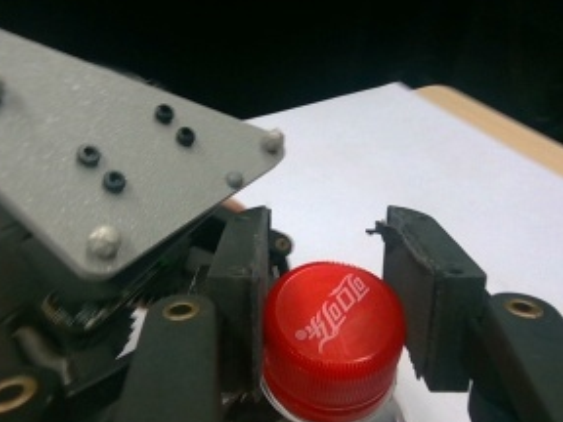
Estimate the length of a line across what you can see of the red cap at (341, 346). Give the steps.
True size ≈ 2.6 cm
Opposite edges: (265, 344), (402, 349)
Apparent size = √((402 - 265)² + (349 - 344)²) = 137 px
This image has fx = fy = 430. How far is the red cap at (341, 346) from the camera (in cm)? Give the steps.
Distance from the camera = focal length × true size / apparent size = 430 × 2.6 / 137 = 8.2 cm
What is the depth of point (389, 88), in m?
0.627
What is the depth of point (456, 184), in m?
0.449
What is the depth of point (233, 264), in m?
0.075
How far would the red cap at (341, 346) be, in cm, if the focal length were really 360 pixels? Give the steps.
Distance from the camera = focal length × true size / apparent size = 360 × 2.6 / 137 = 6.8 cm
